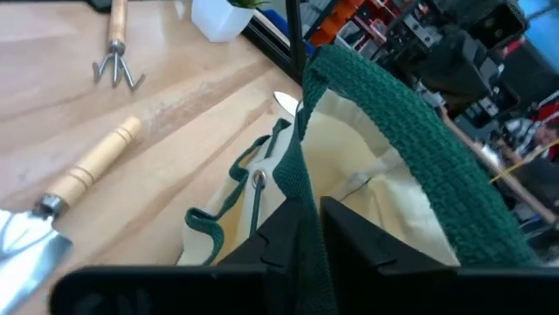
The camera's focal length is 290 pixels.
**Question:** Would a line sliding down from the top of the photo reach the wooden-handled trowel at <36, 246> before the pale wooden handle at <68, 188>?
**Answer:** No.

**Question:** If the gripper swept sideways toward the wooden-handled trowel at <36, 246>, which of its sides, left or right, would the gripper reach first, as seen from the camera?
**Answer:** Right.

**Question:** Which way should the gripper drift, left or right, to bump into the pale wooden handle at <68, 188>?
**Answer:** Left.

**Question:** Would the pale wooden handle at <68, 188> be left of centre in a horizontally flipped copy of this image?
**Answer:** No.

